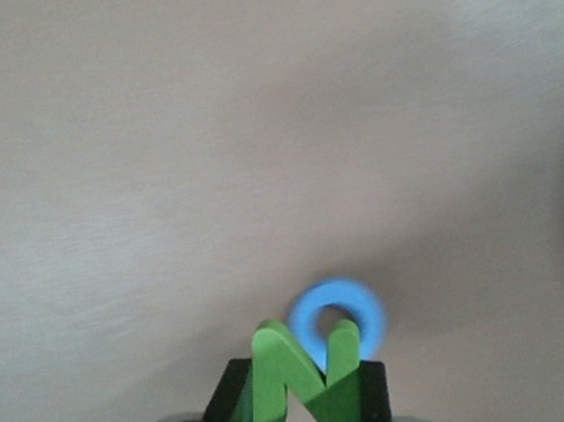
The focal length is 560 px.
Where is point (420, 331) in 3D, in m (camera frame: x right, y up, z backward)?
(0.052, -0.045, -0.206)

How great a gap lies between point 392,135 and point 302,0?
0.193 ft

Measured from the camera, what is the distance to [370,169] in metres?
0.203

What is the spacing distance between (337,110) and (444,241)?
6.3 centimetres

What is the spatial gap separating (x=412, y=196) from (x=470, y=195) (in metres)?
0.022

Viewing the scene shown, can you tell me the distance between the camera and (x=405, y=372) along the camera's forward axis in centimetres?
20.7

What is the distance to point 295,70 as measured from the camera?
7.93 inches

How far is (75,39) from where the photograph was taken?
20.3 cm

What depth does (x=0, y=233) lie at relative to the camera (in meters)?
0.208

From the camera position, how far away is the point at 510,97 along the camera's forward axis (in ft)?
0.654

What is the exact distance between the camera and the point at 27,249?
0.683ft

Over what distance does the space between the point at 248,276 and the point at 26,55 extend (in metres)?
0.111

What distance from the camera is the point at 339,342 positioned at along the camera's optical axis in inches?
6.03

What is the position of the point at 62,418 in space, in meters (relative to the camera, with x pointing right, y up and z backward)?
(-0.079, -0.075, -0.212)

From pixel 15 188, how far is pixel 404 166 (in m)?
0.140

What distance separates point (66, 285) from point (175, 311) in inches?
1.57

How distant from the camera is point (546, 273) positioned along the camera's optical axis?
0.666 ft

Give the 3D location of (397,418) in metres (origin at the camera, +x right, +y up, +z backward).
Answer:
(0.027, -0.049, -0.128)
